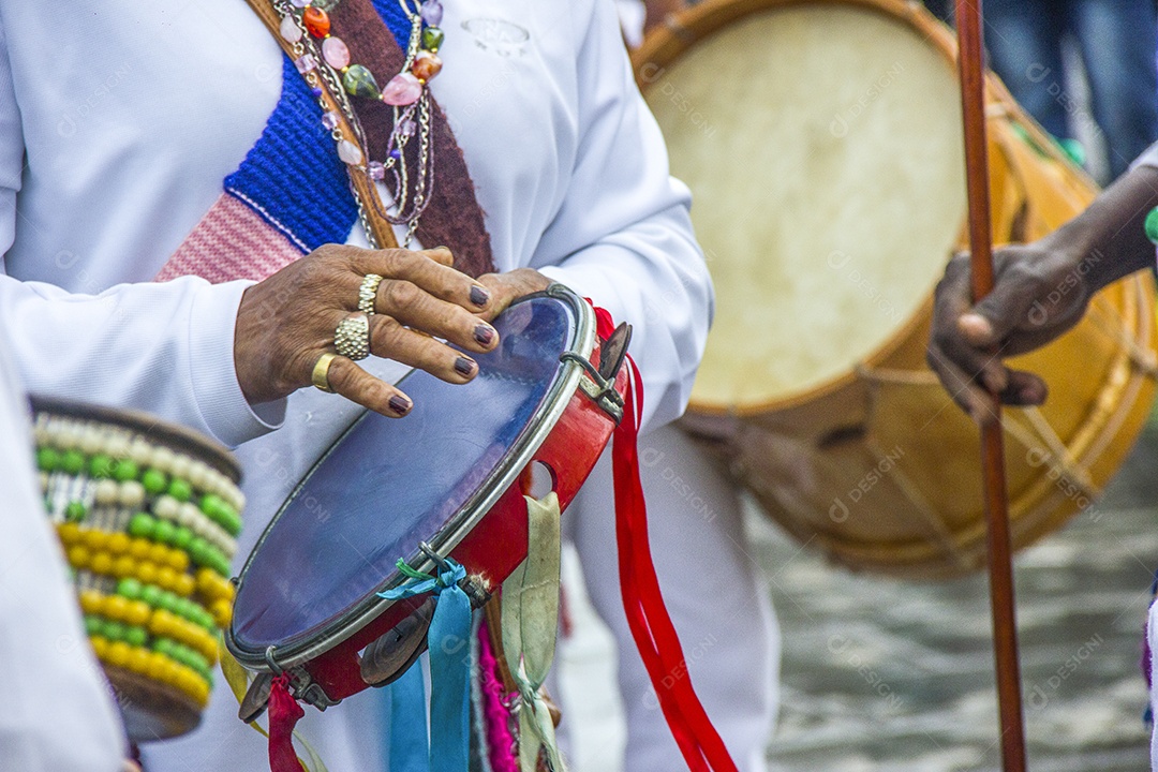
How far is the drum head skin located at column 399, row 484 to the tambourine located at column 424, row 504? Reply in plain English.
Straight line: 1.4 inches.
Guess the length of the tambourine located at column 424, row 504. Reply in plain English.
Maybe 11.0 inches.
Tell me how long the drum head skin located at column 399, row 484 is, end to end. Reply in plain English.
Around 9.7 inches, longest side.
